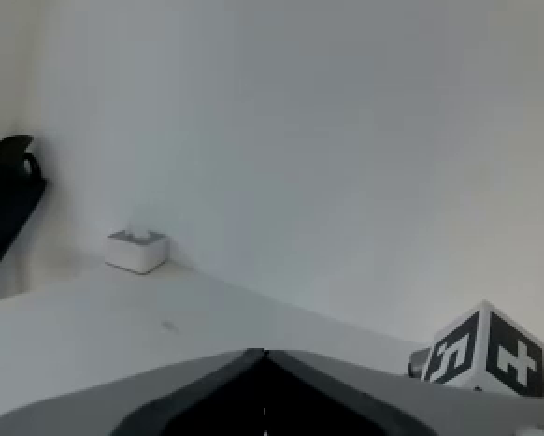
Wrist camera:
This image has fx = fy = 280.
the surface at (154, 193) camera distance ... 728 mm
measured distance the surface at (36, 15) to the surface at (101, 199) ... 1034 mm
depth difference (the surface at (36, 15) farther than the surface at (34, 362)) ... 597 mm
